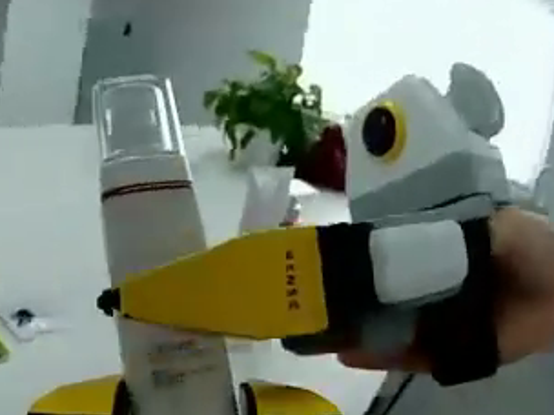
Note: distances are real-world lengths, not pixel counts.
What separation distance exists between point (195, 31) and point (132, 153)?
3.205 meters

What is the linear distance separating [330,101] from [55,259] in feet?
7.839

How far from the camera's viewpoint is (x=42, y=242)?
456mm

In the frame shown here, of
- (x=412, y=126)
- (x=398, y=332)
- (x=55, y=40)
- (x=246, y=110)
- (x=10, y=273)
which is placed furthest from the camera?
(x=55, y=40)

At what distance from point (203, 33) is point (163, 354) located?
3.190 metres

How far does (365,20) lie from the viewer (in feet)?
7.736

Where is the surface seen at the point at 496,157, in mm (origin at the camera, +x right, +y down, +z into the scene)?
(106, -22, 161)

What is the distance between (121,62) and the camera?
326.9 cm

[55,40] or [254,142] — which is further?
[55,40]

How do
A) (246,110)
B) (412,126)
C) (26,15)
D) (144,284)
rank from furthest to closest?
(26,15), (246,110), (412,126), (144,284)

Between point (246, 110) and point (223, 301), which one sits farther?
point (246, 110)

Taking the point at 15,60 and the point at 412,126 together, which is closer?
the point at 412,126

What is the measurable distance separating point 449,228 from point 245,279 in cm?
6.4

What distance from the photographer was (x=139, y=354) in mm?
90

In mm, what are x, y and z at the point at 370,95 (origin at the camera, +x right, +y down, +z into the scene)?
(651, -726, 2454)

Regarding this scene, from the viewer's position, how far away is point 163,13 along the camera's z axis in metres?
3.002

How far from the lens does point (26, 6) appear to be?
2.115 m

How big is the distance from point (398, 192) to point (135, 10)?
3.709 m

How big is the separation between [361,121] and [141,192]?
0.126 metres

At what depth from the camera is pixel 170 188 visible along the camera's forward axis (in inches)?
3.99

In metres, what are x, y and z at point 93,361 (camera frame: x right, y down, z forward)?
(-0.160, 0.143, 0.304)

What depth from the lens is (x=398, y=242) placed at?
102mm

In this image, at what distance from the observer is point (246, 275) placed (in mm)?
87
